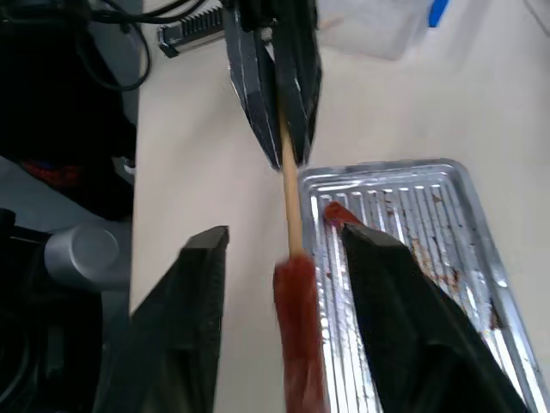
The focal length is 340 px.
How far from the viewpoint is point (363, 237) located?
0.085 m

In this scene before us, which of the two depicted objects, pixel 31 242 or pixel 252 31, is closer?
pixel 252 31

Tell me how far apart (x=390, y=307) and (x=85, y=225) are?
44.3cm

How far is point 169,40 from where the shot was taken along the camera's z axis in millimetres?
371

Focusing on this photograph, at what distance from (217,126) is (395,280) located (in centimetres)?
28.9

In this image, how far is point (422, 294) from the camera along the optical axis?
0.064 metres

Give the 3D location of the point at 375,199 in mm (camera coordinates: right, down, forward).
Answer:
(84, -5, 270)

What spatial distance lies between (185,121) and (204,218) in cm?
10.7

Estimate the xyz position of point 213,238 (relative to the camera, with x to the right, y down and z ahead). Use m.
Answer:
(-0.014, 0.008, 0.084)

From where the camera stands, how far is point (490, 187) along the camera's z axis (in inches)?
10.43

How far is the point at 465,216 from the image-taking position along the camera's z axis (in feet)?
0.837

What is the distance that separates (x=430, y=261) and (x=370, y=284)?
19.5 cm

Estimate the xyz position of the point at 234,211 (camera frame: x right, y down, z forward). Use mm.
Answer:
(-30, 5, 292)

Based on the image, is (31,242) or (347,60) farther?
(31,242)

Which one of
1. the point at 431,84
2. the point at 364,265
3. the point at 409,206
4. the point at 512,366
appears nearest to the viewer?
the point at 364,265

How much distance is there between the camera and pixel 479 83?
306mm

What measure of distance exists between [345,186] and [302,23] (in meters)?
0.171

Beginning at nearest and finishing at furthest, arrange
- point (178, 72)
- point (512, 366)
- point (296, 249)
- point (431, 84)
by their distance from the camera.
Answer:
point (296, 249) < point (512, 366) < point (431, 84) < point (178, 72)

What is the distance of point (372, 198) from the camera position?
27.1cm

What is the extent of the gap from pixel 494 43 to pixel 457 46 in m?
0.034

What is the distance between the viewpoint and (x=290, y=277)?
107 millimetres

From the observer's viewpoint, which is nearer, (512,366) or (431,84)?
(512,366)

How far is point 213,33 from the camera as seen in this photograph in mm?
376
